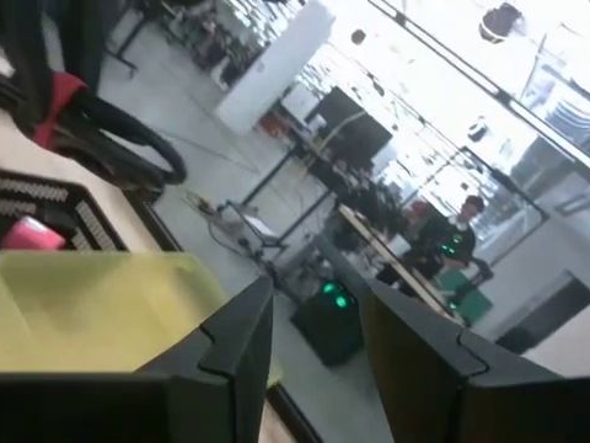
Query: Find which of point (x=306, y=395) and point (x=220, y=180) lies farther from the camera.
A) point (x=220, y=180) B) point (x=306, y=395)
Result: A
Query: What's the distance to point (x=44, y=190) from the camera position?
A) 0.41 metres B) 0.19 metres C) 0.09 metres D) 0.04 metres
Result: A
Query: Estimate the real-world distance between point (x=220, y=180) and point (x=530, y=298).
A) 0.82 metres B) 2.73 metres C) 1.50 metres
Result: B
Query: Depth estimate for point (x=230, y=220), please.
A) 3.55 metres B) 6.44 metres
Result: A
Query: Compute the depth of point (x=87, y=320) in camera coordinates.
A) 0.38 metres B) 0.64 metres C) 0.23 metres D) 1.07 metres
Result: A
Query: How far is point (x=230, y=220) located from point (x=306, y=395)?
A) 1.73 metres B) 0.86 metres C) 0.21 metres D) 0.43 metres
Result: A
